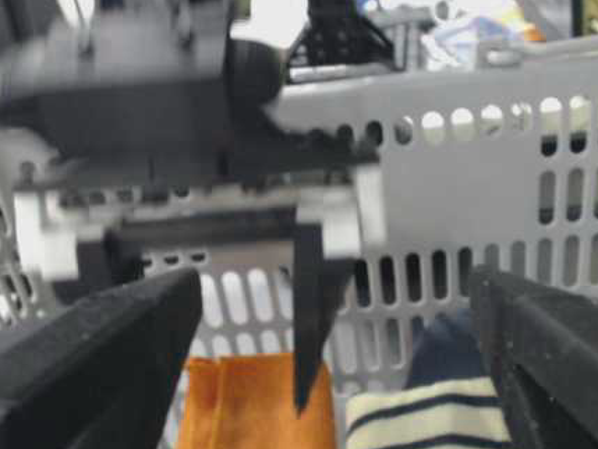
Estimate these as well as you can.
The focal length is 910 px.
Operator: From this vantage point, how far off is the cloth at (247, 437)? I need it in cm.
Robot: about 37.4 cm
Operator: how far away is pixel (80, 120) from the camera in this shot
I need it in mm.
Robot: about 285 mm
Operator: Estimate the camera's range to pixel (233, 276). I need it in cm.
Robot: about 46.7 cm
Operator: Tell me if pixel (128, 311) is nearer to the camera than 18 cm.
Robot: yes
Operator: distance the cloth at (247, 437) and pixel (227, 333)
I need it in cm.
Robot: about 10.3 cm
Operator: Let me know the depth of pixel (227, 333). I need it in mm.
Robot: about 471 mm
